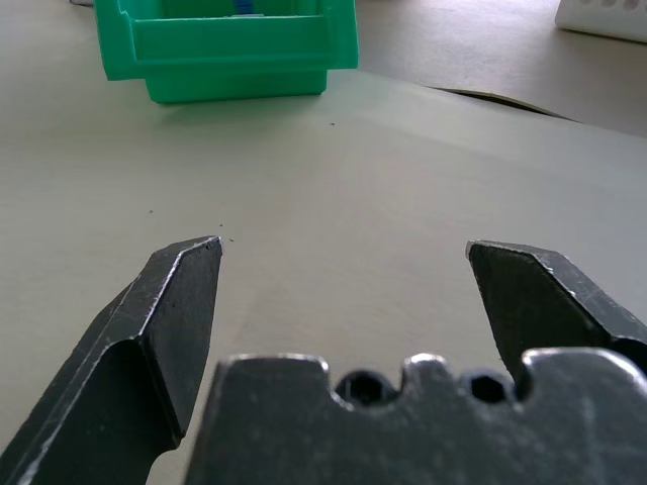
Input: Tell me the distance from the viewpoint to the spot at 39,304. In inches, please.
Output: ~5.3 inches.
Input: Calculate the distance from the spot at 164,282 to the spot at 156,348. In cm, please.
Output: ~1.2 centimetres.
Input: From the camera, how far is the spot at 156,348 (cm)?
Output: ~6.1 centimetres.
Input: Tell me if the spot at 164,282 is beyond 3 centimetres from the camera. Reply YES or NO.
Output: YES.
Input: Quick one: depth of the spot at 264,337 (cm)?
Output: ~12.7 centimetres.
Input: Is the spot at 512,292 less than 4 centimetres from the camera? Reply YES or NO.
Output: NO.
